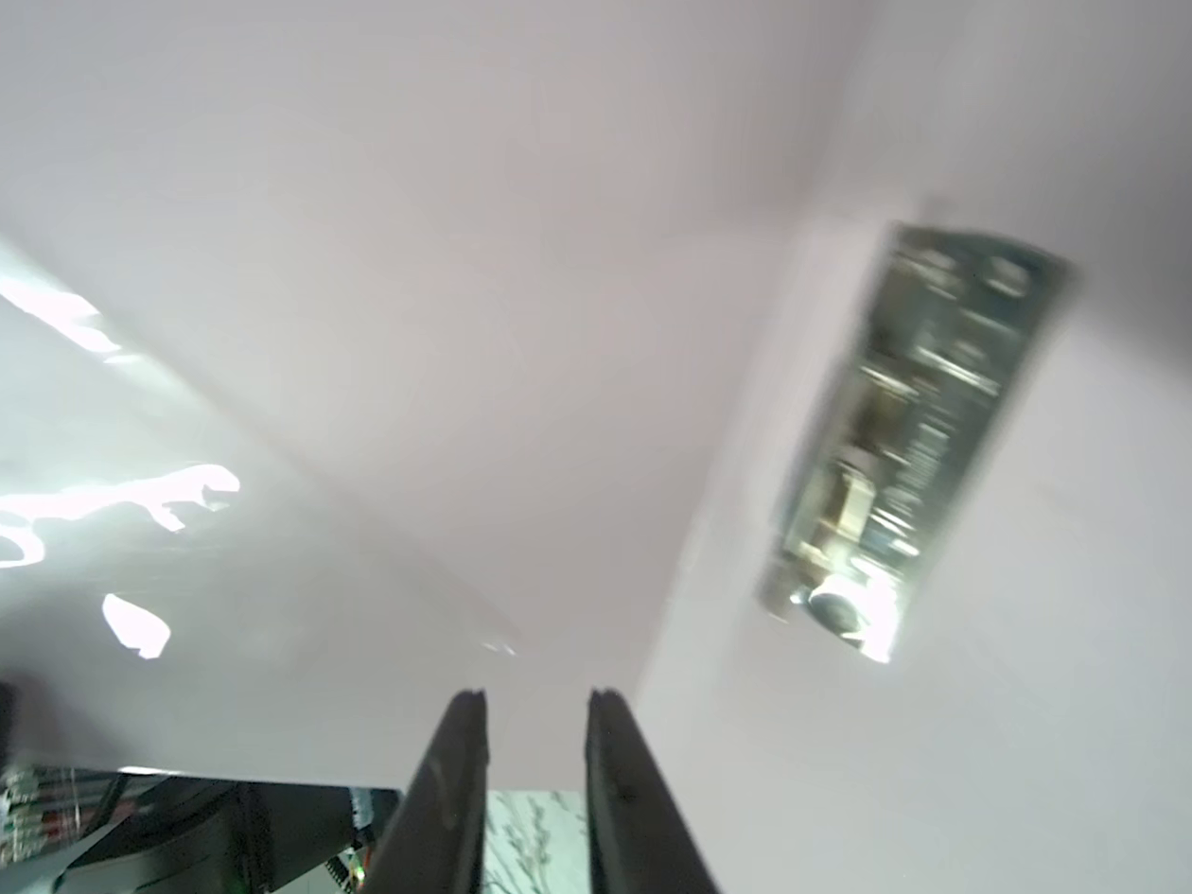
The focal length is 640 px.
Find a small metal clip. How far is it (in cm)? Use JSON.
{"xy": [964, 300], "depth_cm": 13.9}
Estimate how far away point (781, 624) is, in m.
0.178
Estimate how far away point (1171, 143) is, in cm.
11.2
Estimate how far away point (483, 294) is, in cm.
14.7
